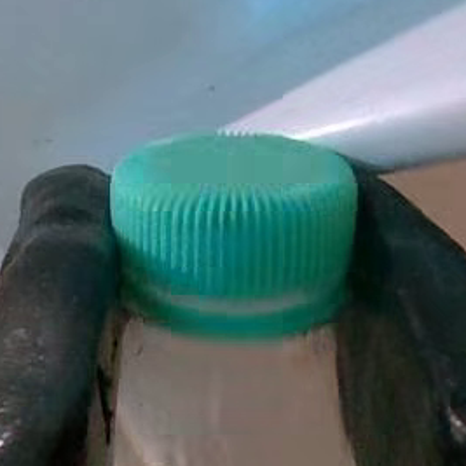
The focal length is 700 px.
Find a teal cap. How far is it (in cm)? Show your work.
Location: (236, 215)
Endpoints: (114, 231), (353, 240)
Apparent span = sqrt((353 - 114)^2 + (240 - 231)^2) = 239 px
True span ≈ 2.7 cm
Depth = focal length * true span / apparent span = 700 * 2.7 / 239 = 7.9 cm
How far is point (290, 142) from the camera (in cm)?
8.6
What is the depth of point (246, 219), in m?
0.073
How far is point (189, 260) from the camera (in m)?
0.076
